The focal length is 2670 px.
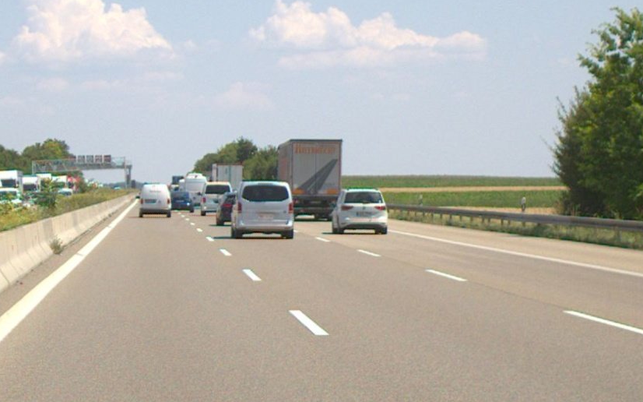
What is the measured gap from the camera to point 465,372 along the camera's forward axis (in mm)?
23172

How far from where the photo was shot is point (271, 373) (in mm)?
22734

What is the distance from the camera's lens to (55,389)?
20.5 metres

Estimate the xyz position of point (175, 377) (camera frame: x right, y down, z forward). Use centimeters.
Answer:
(-121, 146, 2216)

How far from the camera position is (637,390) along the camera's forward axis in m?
20.9

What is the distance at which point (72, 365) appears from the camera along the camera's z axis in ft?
77.7

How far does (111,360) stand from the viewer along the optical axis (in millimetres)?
24608

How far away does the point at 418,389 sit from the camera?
2080 cm

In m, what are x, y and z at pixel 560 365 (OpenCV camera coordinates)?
(2.16, 1.48, 24.28)

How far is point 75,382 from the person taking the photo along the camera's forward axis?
70.4 ft

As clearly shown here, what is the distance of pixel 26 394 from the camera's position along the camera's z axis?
20.2 meters
